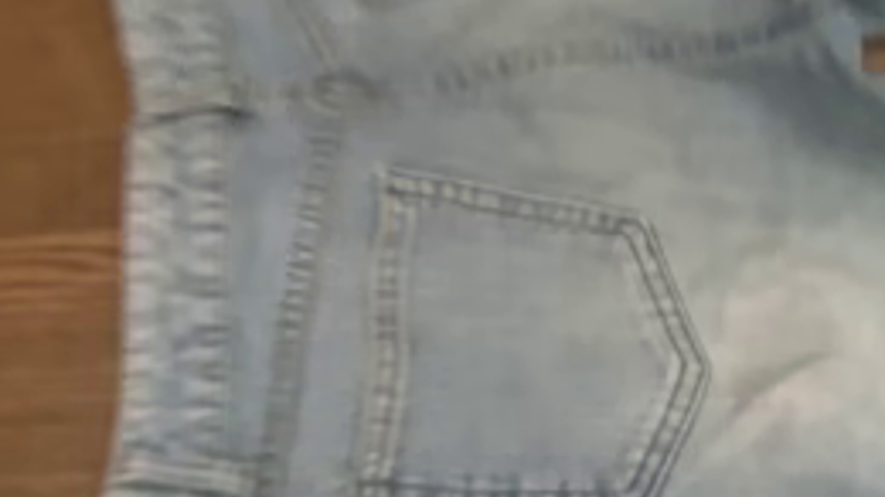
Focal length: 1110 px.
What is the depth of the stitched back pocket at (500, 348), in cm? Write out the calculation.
Real span ≈ 12.9 cm
Edges: (373, 339), (706, 363)
Apparent span = √((706 - 373)² + (363 - 339)²) = 334 px
Distance from the camera = focal length · real span / apparent span = 1110 · 12.9 / 334 = 42.9 cm
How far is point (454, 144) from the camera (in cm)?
45.4
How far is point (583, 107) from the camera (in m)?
0.46
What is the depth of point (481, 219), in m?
0.45
